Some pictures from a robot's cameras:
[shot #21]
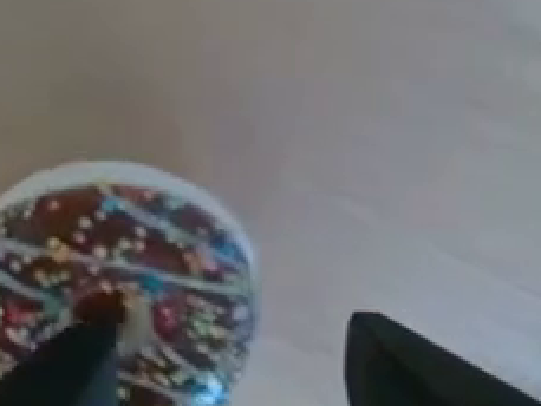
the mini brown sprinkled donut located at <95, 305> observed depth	10.4 cm
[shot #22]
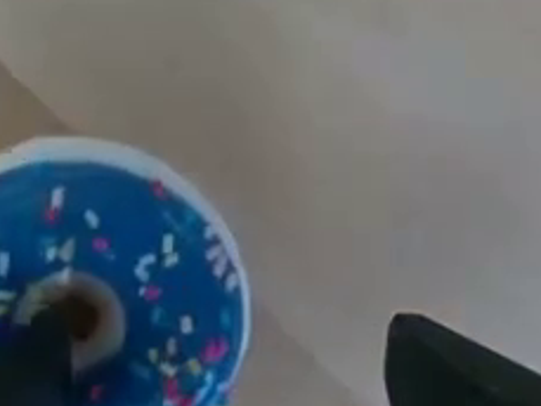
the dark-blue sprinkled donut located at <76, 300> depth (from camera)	9.9 cm
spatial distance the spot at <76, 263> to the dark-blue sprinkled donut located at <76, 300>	0.5 cm
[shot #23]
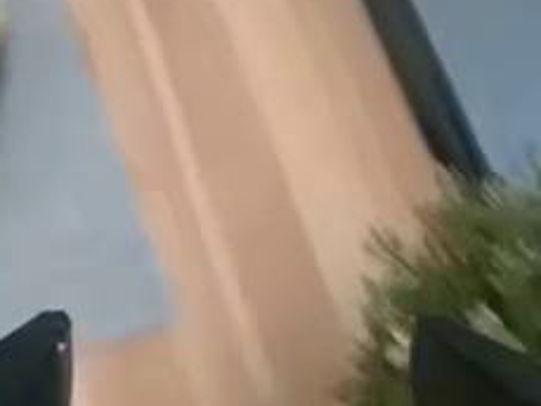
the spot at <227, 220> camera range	42.8 cm
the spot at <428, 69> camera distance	49.2 cm
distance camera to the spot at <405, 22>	50.2 cm
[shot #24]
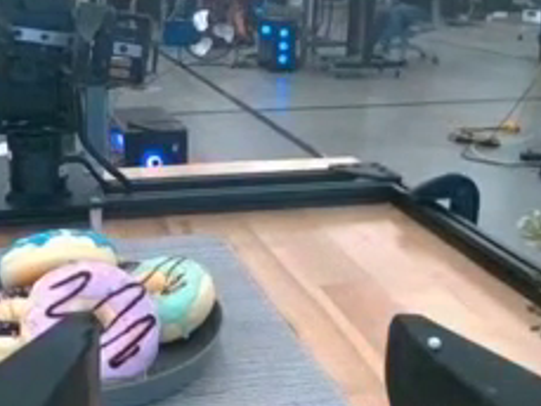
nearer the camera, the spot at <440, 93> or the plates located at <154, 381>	The plates located at <154, 381>
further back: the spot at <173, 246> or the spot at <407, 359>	The spot at <173, 246>
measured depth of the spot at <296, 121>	359.0 cm
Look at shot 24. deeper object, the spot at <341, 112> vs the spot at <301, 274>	The spot at <341, 112>
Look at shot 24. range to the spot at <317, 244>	70.8 cm
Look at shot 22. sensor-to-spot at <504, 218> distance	12.4 cm
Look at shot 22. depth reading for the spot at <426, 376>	9.7 cm
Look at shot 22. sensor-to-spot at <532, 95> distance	12.2 cm
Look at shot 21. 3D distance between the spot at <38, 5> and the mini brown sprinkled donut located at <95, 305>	4.2 cm
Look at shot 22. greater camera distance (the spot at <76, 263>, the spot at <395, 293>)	The spot at <395, 293>
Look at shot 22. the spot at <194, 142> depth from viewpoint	11.7 cm
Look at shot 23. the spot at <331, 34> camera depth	50.0 cm
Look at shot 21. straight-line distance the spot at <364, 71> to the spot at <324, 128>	1.0 cm
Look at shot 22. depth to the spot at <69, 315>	10.0 cm
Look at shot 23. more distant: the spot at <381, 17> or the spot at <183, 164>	The spot at <381, 17>
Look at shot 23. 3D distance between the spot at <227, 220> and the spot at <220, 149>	4.3 cm
